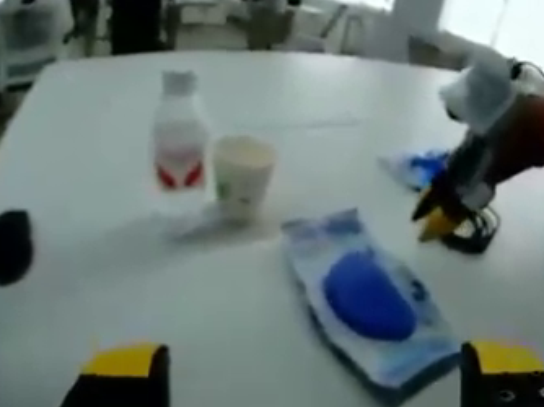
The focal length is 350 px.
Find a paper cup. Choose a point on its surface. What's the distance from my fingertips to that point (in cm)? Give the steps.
Where the fingertips would meet: at (309, 331), depth ≈ 12.4 cm
Paper cup: at (245, 158), depth ≈ 35.7 cm
Forward = object depth - fingertip depth = 35.7 - 12.4 = 23.3 cm
Right of the fingertips ≈ -7.2 cm
Down from the fingertips ≈ -9.2 cm
Distance = √(forward² + right² + down²) = √(23.3² + (-7.2)² + (-9.2)²) = 26.1 cm
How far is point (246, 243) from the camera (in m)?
0.369
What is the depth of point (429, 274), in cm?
38.4
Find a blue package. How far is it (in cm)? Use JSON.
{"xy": [399, 368], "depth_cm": 25.7}
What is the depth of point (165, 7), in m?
2.460
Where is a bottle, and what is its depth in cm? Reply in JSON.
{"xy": [179, 132], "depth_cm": 29.1}
